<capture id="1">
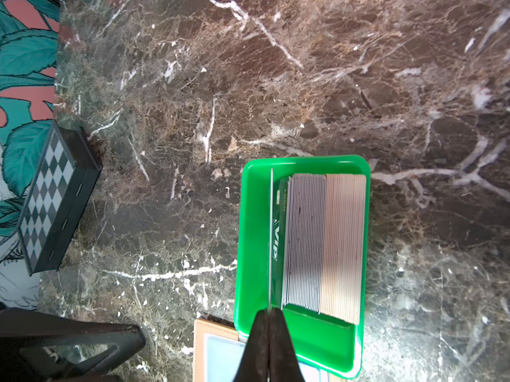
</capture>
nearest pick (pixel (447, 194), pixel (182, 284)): Pixel (447, 194).
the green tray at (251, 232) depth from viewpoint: 7.0 in.
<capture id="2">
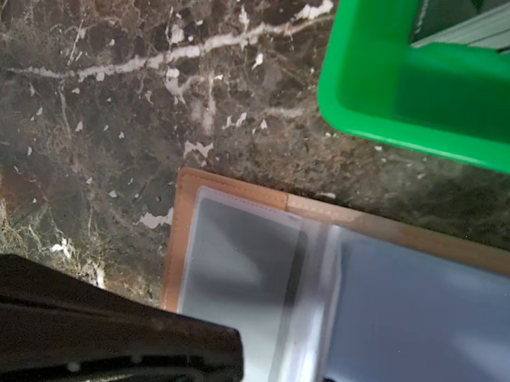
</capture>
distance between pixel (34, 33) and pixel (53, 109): 2.5 in.
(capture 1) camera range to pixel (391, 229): 6.0 in.
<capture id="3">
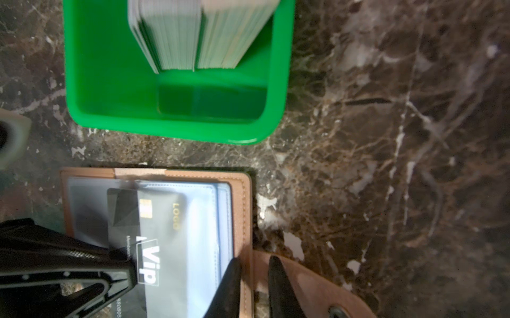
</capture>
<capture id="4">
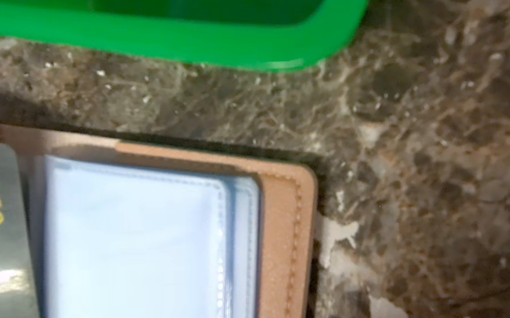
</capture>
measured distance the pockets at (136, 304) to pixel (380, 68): 3.3 in.
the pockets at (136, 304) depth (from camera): 4.2 in.
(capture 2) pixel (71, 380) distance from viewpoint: 3.3 in.
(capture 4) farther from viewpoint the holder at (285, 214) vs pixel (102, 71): Pixel (102, 71).
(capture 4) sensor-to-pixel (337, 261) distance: 3.7 in.
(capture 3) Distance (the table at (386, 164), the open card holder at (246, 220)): 2.7 in.
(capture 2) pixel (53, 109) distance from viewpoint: 9.9 in.
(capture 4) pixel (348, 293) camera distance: 3.6 in.
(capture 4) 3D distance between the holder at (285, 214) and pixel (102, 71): 2.7 in.
